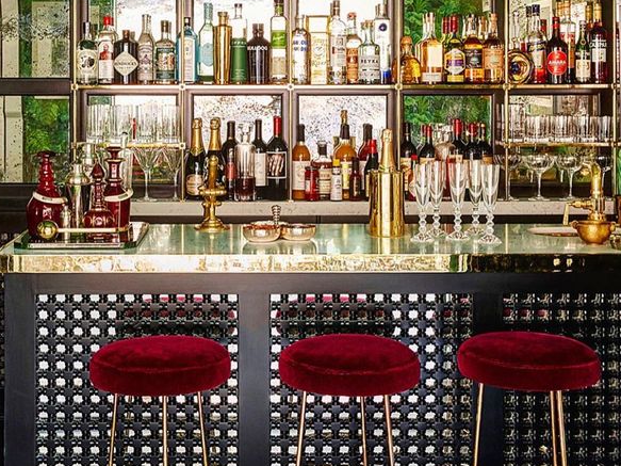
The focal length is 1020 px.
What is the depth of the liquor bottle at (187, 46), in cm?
483.6
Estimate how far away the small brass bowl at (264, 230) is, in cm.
333.0
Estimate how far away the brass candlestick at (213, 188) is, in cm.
357.2
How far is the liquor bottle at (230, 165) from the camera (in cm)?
490.6
